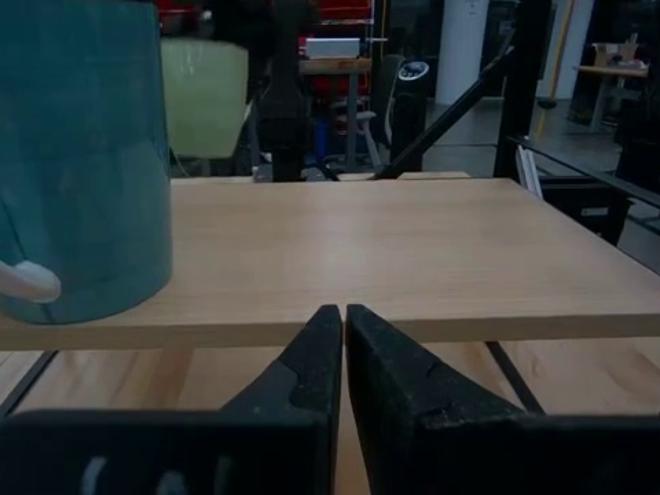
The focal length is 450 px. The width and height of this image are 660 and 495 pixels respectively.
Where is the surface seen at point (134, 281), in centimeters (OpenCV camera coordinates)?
(-8.4, 1.4, 18.6)

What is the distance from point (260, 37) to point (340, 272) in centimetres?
37.4

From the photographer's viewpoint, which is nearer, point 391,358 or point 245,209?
point 391,358

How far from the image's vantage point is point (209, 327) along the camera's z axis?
179mm

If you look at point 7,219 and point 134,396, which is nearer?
point 7,219

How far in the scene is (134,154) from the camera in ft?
0.557

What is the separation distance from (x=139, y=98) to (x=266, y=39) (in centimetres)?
36.9

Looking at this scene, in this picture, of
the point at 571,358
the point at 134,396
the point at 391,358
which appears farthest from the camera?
the point at 571,358

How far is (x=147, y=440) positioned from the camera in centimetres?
3.2

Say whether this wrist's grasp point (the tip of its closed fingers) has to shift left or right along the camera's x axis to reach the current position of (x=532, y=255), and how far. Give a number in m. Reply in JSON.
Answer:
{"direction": "right", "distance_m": 0.101}

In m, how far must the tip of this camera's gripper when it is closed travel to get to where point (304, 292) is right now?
0.094

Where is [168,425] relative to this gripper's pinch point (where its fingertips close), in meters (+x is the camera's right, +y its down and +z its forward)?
(-0.017, -0.007, -0.077)

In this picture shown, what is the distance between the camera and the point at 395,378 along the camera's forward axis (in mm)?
69

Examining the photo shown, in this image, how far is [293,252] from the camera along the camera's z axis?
0.239 meters

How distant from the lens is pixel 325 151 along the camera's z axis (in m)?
3.003

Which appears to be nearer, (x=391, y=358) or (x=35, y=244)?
(x=391, y=358)

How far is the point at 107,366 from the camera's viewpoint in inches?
14.19

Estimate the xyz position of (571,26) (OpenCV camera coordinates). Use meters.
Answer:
(2.406, -2.204, 4.540)

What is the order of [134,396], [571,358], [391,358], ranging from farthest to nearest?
[571,358]
[134,396]
[391,358]

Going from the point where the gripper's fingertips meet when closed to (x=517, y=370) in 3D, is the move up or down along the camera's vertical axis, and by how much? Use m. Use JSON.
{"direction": "down", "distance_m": 0.081}

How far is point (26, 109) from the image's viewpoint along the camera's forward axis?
0.452 feet

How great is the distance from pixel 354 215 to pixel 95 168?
16.5cm

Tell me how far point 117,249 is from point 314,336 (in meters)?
0.124

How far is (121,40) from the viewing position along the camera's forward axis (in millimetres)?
151

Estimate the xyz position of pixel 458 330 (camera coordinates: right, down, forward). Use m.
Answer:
(0.053, 0.034, 0.186)

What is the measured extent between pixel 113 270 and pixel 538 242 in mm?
218

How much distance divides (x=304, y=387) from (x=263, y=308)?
0.128m
